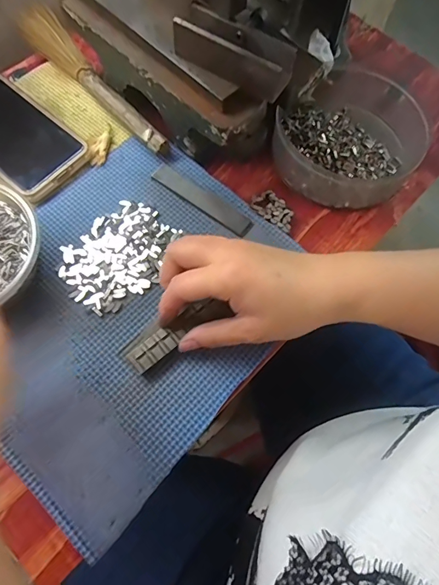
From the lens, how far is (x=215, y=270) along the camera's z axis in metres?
0.269

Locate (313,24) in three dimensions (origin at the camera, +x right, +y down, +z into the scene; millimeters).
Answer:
(89, -254, 382)

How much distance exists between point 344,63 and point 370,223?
0.621 feet

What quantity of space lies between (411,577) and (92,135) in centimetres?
39.9

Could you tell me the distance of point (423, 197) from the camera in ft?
4.181

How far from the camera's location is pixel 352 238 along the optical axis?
370 millimetres

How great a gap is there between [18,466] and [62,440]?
1.30 inches

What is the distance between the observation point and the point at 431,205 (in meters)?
1.295

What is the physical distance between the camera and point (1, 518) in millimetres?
275

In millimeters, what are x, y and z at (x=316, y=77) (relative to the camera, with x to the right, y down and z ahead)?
(83, -185, 347)

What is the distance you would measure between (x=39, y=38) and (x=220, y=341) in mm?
369

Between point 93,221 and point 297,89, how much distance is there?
0.206 metres

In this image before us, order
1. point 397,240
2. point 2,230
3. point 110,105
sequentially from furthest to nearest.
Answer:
point 397,240, point 110,105, point 2,230

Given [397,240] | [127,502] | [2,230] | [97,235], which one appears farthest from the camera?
[397,240]

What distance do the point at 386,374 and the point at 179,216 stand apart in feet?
0.935

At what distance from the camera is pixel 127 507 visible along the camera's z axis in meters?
0.274

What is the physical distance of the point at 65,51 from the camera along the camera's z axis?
16.05 inches

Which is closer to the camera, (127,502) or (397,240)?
(127,502)

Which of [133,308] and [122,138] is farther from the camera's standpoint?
[122,138]

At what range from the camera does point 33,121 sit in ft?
1.210

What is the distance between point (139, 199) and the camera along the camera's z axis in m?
0.363

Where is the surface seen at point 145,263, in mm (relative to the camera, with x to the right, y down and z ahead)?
(-61, -24, 335)

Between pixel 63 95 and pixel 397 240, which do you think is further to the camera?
pixel 397 240
